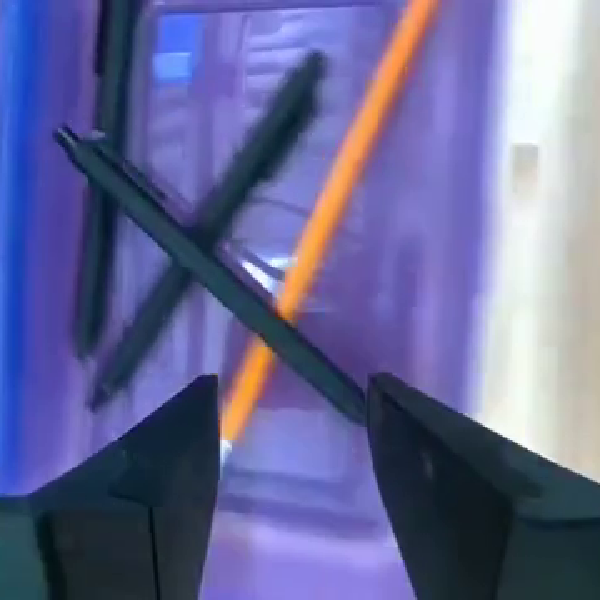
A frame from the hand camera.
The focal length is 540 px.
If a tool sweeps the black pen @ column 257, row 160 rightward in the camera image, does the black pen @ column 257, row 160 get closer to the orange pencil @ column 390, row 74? Yes
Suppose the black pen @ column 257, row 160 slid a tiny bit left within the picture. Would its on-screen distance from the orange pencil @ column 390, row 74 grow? Yes
